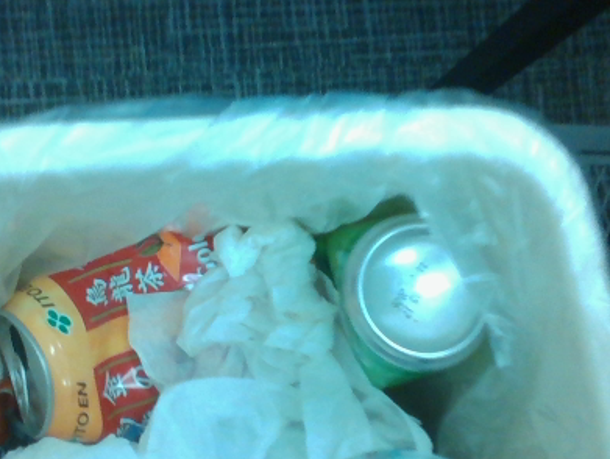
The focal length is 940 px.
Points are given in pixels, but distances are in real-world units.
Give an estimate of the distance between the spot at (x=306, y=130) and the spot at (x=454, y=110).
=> Straight line: 57 mm.
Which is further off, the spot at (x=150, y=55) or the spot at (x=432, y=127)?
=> My answer is the spot at (x=150, y=55).
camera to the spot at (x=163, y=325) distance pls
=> Maybe 420 mm.
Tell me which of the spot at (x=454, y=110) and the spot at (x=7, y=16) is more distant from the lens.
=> Looks like the spot at (x=7, y=16).
